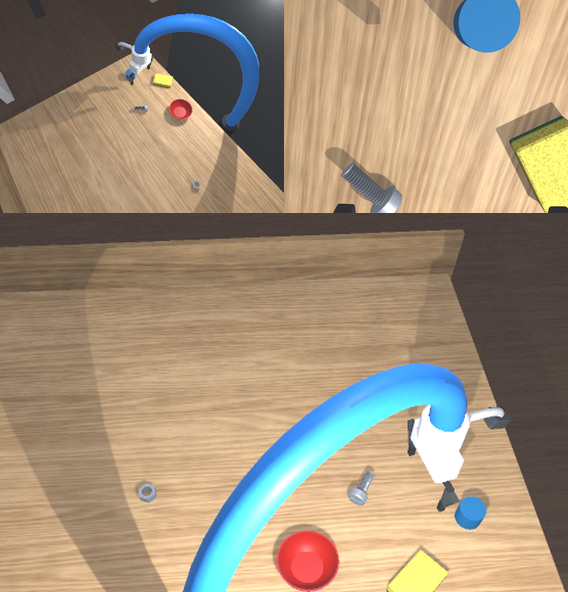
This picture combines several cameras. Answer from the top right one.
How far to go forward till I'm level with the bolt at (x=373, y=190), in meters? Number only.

0.115

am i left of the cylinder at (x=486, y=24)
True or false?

true

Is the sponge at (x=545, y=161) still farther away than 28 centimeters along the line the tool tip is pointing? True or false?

false

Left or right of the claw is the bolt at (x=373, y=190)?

left

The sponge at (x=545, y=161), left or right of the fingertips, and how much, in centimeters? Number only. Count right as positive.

+10.8

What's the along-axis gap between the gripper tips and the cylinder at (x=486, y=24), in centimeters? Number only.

10.4

